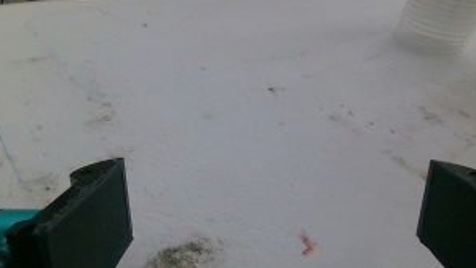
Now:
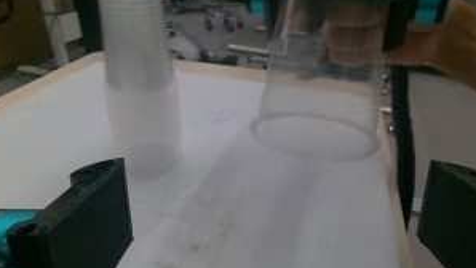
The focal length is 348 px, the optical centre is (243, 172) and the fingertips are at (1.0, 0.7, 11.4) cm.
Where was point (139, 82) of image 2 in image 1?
out of view
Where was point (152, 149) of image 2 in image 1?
[433, 40]
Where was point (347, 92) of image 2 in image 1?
out of view
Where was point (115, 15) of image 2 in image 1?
out of view
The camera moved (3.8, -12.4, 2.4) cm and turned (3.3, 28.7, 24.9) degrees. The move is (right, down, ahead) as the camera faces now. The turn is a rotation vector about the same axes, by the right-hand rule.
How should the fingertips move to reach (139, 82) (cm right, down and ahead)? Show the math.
Match in image 1: out of view, so can't triangulate
Depth by eye ≈ 31.8 cm
Right of the camera = (x - centre x) · depth / focal length = (139 - 243) · 31.8 / 348 = -9.5 cm
Down from the camera = (y - centre y) · depth / focal length = (82 - 172) · 31.8 / 348 = -8.2 cm
From the fingertips = (right, down, depth) - fingertips = (-9.5, -8.2, 31.8) - (1.0, 0.7, 11.4) = (-10.5, -8.9, 20.4) cm
Between the fingers? no
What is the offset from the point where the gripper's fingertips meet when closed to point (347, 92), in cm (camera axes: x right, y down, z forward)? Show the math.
Match in image 1: out of view, so can't triangulate
Depth by eye ≈ 16.5 cm
Right of the camera = (x - centre x) · depth / focal length = (347 - 243) · 16.5 / 348 = 4.9 cm
Down from the camera = (y - centre y) · depth / focal length = (92 - 172) · 16.5 / 348 = -3.8 cm
From the fingertips = (right, down, depth) - fingertips = (4.9, -3.8, 16.5) - (1.0, 0.7, 11.4) = (3.9, -4.5, 5.1) cm
Between the fingers? no
